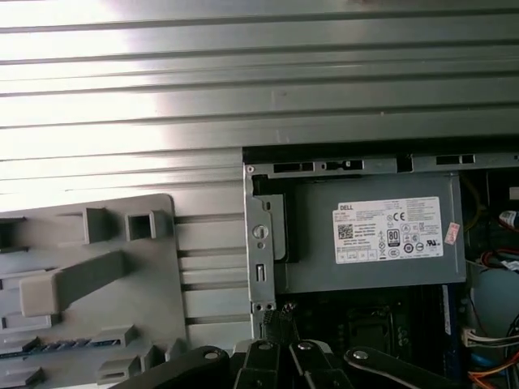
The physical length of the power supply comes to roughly five inches.
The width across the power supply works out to three inches.
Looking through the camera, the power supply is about nine inches away.
